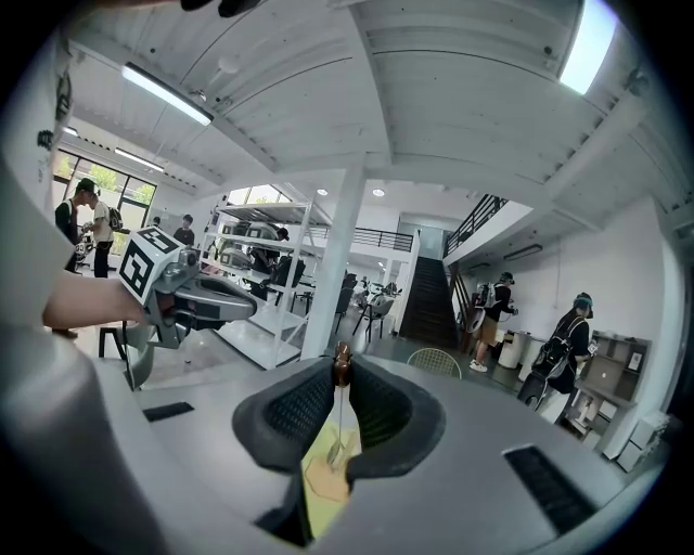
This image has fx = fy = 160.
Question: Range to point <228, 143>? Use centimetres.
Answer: 185.7 cm.

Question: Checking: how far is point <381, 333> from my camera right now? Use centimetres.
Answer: 312.9 cm.

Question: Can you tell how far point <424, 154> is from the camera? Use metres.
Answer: 1.590 m.

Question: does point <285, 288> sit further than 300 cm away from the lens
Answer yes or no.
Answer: No.

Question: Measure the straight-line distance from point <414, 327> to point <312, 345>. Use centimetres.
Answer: 262.0 cm.

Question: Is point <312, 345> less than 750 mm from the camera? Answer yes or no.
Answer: No.

